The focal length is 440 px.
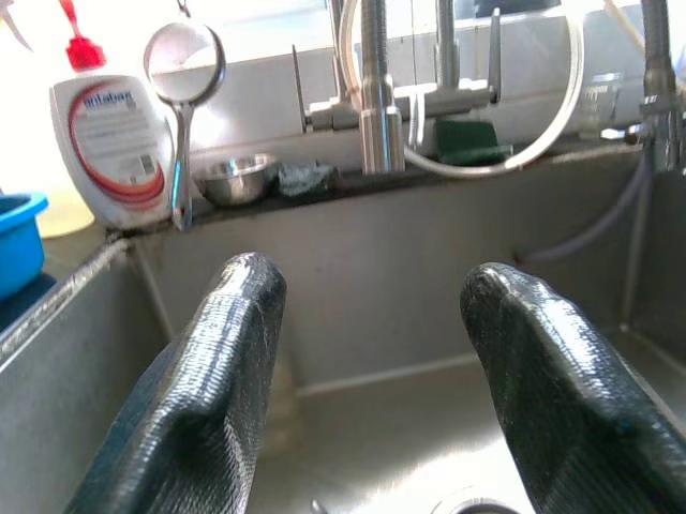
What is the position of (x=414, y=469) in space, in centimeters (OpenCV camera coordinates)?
(6.0, 19.4, 38.9)

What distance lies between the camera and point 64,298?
0.943ft

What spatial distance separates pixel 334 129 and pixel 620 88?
0.285 m

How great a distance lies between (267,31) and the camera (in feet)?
1.520

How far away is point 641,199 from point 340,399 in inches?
14.89

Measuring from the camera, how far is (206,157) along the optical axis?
42.3cm

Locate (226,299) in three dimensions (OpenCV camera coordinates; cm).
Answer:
(-2.0, 0.8, 7.3)

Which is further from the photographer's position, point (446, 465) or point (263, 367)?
point (446, 465)

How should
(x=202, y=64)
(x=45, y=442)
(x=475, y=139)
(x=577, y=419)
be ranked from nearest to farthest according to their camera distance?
(x=577, y=419) < (x=45, y=442) < (x=202, y=64) < (x=475, y=139)

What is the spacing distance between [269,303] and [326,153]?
0.367m

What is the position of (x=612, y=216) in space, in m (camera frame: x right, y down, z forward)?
(0.276, -0.039, 0.450)

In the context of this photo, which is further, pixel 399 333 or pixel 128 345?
pixel 399 333

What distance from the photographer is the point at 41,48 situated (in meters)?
0.354

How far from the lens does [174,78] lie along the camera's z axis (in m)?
0.386

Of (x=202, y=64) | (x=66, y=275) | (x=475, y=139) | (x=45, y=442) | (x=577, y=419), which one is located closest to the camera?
(x=577, y=419)

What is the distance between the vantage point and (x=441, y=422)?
43.3cm

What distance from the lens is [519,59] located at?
17.11 inches

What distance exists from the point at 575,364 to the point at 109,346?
0.341 meters

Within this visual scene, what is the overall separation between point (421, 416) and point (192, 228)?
291mm

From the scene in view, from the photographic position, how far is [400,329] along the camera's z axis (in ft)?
1.549

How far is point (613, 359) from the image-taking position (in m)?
0.061

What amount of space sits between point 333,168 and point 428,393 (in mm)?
258
